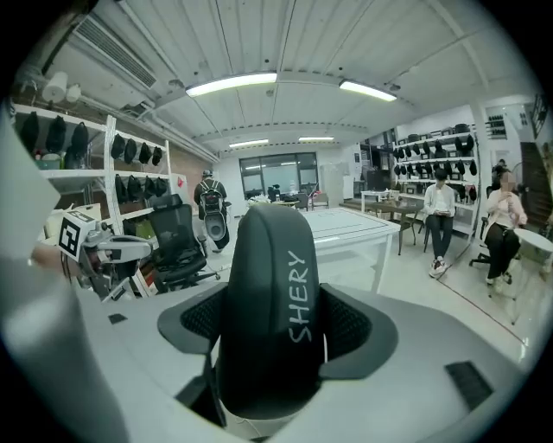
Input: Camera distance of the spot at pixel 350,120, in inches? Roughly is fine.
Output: around 119 in
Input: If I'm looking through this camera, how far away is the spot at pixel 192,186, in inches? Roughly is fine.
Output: around 126 in
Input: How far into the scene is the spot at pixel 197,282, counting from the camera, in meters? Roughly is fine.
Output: around 1.42 m
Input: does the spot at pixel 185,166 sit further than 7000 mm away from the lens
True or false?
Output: false
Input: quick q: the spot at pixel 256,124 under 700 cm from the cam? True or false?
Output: true
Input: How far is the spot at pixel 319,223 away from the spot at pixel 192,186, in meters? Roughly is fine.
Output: around 3.72 m
